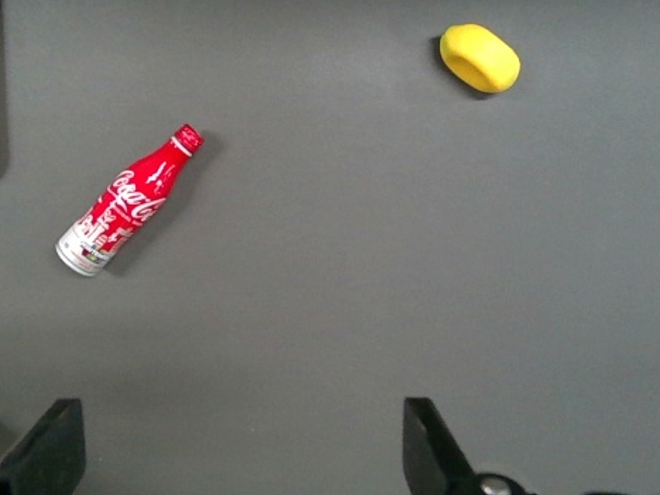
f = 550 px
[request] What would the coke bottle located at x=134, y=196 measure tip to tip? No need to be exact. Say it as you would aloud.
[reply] nineteen centimetres
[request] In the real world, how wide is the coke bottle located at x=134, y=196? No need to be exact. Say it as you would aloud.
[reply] five centimetres
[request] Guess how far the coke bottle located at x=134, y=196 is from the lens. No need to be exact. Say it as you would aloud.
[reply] fifty-four centimetres
